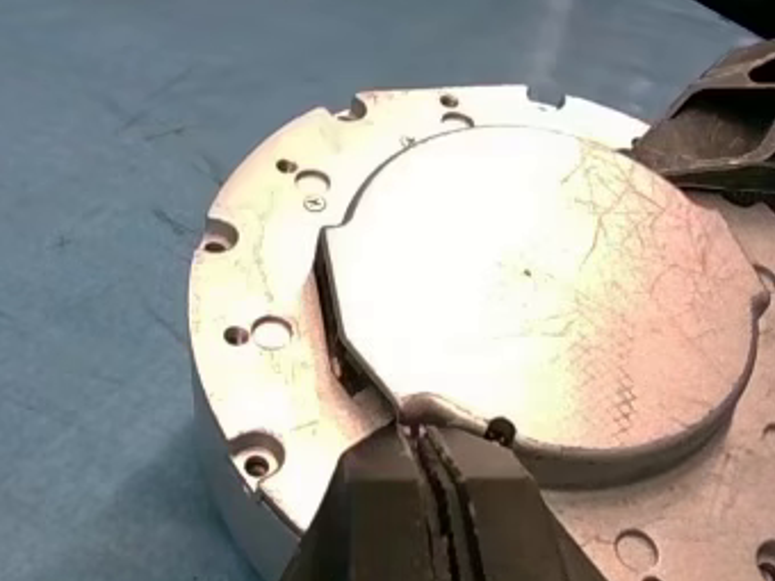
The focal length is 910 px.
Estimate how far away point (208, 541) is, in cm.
13.6
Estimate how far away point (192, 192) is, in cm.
22.7
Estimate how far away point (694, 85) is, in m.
0.15
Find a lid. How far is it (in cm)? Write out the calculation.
Location: (552, 295)
Endpoints: (354, 203), (734, 396)
Size in pixels = √((734 − 354)² + (396 − 203)²) = 426 px
Physical size ≈ 5.6 cm
Depth = focal length × physical size / size in pixels = 910 × 5.6 / 426 = 12.0 cm
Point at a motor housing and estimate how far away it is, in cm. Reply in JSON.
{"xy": [290, 440], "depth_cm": 10.9}
